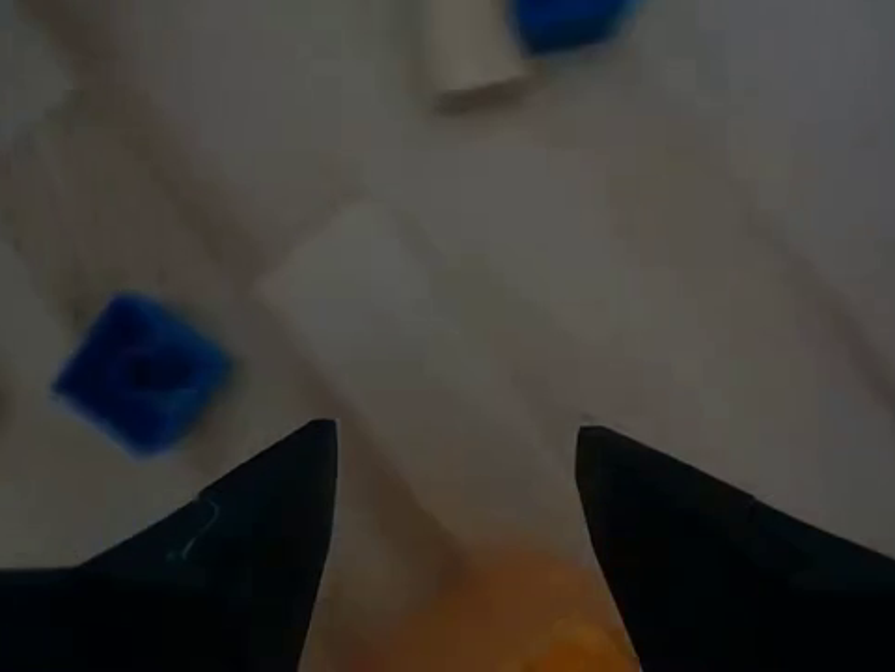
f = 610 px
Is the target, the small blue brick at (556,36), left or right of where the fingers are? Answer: Right
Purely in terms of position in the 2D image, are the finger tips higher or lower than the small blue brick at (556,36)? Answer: Lower
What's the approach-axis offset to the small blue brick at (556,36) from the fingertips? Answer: 0.094 m
